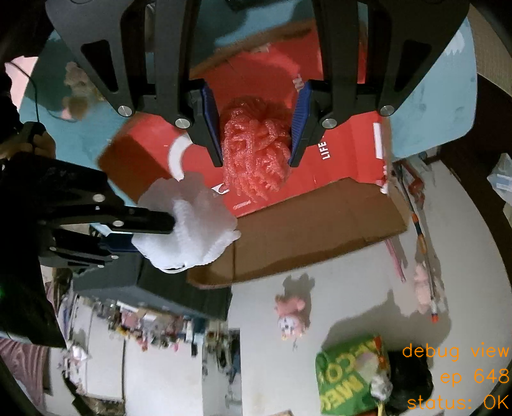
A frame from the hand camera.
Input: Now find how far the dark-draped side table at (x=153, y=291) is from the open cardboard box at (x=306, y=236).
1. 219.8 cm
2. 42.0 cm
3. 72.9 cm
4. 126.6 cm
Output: 3
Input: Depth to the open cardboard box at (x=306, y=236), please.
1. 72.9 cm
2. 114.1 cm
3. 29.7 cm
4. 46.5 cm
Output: 3
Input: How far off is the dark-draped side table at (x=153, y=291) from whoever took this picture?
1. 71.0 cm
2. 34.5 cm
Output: 1
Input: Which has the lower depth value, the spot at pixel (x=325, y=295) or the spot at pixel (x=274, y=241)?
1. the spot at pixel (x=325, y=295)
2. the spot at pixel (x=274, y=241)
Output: 2
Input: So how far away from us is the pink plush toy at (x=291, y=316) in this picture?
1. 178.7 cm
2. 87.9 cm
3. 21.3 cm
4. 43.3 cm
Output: 2
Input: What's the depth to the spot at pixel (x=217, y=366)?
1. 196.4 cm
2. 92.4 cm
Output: 2
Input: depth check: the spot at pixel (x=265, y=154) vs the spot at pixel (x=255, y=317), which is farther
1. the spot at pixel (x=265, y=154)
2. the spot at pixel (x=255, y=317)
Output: 2
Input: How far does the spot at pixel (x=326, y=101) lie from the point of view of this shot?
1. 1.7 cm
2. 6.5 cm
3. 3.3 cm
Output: 2
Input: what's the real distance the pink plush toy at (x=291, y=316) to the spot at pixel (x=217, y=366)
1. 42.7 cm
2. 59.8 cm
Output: 2
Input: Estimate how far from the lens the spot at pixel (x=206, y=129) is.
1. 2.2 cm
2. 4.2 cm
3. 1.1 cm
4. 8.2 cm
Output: 4
